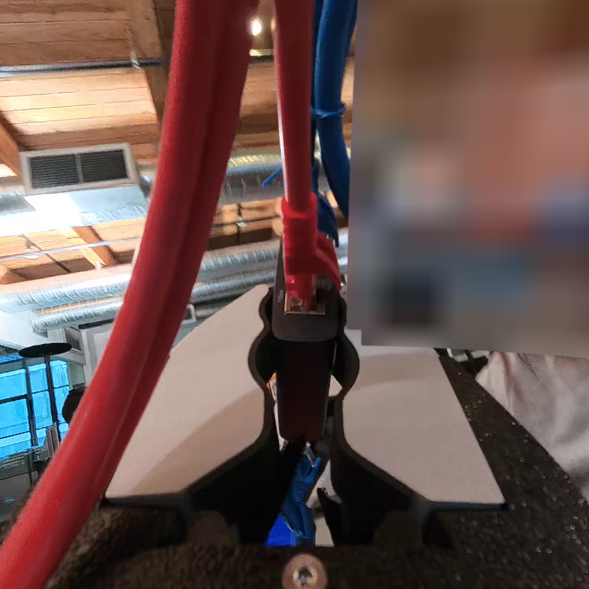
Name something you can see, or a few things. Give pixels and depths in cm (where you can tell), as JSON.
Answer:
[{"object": "red cable", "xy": [201, 114]}, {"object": "thin black box", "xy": [301, 374], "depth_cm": 10.8}]

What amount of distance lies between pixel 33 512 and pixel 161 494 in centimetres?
1.8

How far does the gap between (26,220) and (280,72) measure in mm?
3315

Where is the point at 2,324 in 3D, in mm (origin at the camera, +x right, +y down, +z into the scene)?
(-3553, 393, 4607)

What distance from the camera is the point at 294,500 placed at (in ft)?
0.53

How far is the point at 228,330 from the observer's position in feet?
0.34

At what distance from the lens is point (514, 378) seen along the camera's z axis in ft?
1.14

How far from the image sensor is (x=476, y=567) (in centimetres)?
4.8

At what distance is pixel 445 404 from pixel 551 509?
0.03 m

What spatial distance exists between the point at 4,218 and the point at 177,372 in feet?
10.76

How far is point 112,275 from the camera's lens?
15.880 feet

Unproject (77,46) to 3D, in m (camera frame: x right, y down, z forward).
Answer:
(-1.404, -1.589, 2.569)

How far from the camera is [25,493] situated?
4.14 m

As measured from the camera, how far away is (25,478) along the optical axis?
4247 millimetres

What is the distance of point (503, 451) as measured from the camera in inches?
2.69
